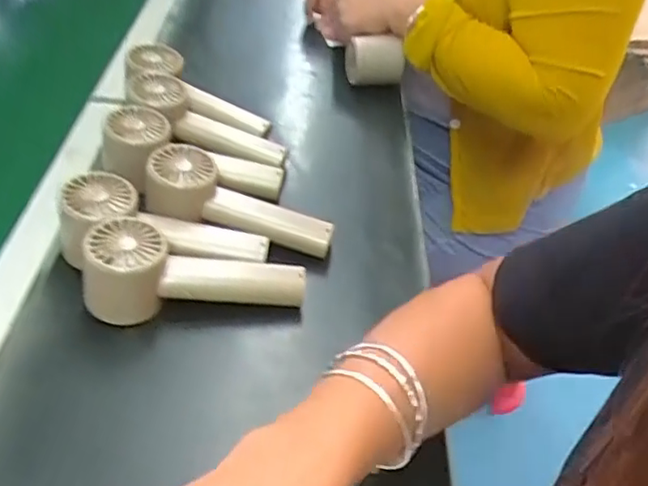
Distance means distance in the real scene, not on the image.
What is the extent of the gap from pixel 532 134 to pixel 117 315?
1.608 ft

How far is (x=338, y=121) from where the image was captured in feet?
2.310

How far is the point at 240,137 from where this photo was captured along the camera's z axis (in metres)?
0.590

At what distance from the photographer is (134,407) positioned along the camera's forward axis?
404mm

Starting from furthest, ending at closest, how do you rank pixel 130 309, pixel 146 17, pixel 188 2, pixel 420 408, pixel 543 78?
pixel 188 2 → pixel 146 17 → pixel 543 78 → pixel 130 309 → pixel 420 408

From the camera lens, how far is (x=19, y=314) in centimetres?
43.2

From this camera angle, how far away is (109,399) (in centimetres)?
40.4

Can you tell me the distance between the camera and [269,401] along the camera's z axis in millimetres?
421

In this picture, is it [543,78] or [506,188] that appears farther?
[506,188]

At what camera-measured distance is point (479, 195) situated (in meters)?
0.799

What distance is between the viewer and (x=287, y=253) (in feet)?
1.693

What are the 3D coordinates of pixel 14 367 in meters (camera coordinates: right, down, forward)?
(-0.203, 0.082, 0.408)

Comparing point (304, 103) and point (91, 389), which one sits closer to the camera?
point (91, 389)

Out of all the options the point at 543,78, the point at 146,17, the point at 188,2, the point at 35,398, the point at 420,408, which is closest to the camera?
the point at 420,408

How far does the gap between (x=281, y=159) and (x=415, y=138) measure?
1.031ft

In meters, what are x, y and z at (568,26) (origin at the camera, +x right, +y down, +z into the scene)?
(0.214, -0.190, 0.526)

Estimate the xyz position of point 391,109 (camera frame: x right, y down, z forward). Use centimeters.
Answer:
(7.9, -15.5, 70.6)

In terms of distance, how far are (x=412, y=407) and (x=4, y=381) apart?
0.269m

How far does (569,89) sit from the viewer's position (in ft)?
2.076

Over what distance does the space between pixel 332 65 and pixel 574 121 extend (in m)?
0.298

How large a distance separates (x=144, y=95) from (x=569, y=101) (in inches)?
17.28

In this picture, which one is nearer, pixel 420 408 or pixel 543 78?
pixel 420 408

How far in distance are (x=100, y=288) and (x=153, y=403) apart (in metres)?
0.087
